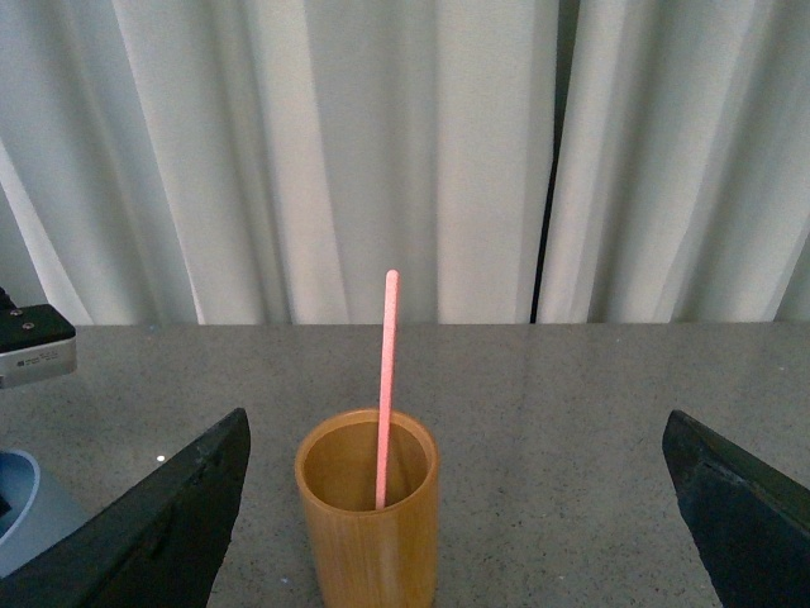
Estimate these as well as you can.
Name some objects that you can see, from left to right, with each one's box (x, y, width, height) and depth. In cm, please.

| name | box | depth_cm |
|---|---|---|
| white curtain | [0, 0, 810, 324] | 53.6 |
| brown cup | [295, 409, 144, 199] | 27.1 |
| pink stick | [376, 270, 23, 239] | 30.0 |

